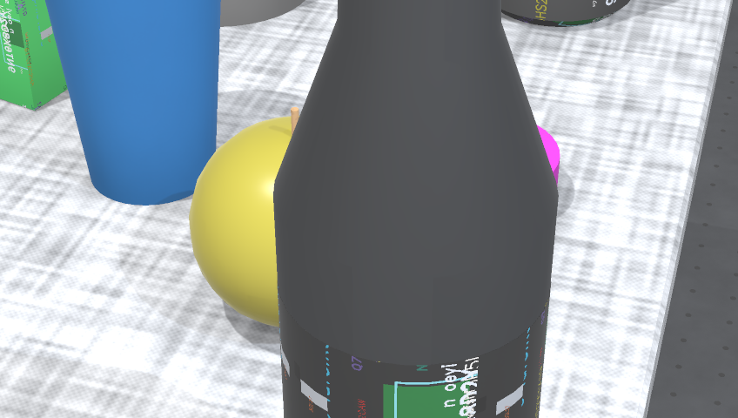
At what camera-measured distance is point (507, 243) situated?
0.275 m

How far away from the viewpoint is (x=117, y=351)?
46.3cm

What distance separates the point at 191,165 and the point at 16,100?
10.7 centimetres

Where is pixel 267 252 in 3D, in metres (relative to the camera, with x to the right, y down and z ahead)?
(-0.031, 0.014, 0.431)

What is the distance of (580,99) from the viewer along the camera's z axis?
1.952 ft

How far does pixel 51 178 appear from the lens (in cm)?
54.7

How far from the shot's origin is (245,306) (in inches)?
17.63

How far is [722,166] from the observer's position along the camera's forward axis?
6.470 ft

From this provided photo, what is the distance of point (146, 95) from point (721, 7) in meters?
0.302

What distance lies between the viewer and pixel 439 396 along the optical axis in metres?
0.289

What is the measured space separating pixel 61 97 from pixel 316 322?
1.114 feet

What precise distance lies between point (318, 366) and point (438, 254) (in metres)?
0.042

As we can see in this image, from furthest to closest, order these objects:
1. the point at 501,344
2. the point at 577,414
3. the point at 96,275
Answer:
the point at 96,275 → the point at 577,414 → the point at 501,344

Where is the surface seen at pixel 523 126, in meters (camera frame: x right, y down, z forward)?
(0.030, -0.016, 0.276)

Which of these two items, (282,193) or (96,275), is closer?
(282,193)

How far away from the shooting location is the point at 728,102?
2117 millimetres

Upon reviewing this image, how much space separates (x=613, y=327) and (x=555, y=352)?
0.024m

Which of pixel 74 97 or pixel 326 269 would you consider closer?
pixel 326 269

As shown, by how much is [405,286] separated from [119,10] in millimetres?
237

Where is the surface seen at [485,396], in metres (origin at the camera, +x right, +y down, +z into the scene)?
(0.024, 0.039, 0.294)

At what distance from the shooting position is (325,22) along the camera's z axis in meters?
0.653

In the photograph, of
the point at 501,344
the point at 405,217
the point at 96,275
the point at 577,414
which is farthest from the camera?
the point at 96,275
